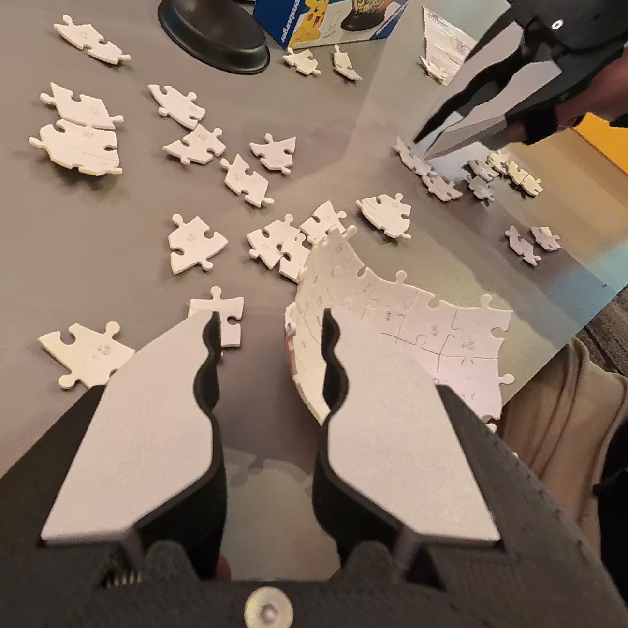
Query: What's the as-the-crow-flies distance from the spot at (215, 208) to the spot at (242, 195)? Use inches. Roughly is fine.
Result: That's roughly 1 inch.
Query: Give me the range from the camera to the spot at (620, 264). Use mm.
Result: Somewhere near 462 millimetres.
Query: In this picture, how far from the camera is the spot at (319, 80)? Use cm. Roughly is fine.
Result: About 37 centimetres.
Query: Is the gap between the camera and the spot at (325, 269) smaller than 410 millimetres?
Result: Yep.
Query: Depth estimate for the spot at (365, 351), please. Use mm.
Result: Around 105 millimetres.
